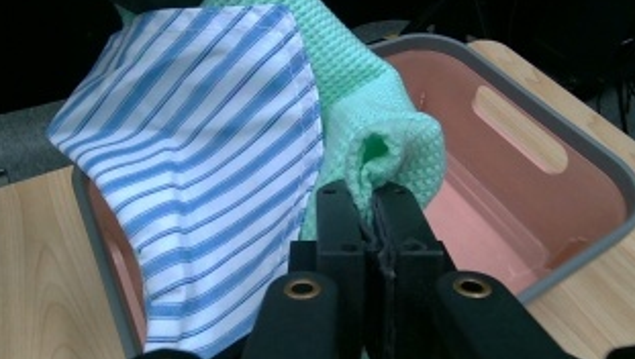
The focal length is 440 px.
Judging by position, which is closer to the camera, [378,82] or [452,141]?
[378,82]

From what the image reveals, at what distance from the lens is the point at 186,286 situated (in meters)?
0.112

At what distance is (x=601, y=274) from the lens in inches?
11.83

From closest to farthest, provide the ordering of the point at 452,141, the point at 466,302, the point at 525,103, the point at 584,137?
the point at 466,302, the point at 584,137, the point at 525,103, the point at 452,141

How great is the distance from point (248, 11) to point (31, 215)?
0.898 ft

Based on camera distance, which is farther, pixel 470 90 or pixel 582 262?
pixel 470 90

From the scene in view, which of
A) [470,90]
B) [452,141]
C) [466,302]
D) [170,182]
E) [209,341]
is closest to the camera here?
[466,302]

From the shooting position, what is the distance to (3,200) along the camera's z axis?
0.329 metres

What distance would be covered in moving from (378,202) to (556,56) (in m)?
1.582

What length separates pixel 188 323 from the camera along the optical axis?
0.105m

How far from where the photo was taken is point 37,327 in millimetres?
267

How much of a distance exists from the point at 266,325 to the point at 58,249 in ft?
0.978

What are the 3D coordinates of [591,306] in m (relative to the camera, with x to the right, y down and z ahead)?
(0.179, 0.084, 0.284)

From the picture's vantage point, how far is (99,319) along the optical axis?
0.892ft

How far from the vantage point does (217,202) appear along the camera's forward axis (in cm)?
13.0

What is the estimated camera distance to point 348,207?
0.313 ft

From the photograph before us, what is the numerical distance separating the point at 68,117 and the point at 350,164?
0.104m

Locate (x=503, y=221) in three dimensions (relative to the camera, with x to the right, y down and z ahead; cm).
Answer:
(13.5, 3.0, 31.9)

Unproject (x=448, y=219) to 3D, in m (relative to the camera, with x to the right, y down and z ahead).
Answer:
(0.095, 0.029, 0.320)

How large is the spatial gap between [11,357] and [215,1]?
247 mm

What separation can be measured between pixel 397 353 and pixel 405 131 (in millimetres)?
53

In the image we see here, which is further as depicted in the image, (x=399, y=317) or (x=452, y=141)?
(x=452, y=141)

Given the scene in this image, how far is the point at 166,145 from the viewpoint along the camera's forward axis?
0.143 metres
